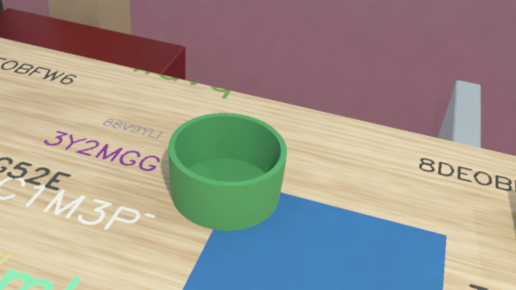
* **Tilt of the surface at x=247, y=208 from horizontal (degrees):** 88
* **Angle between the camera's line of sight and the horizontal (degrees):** 37
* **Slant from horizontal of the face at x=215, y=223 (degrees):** 87
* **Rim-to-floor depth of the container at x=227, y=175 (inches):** 1.3
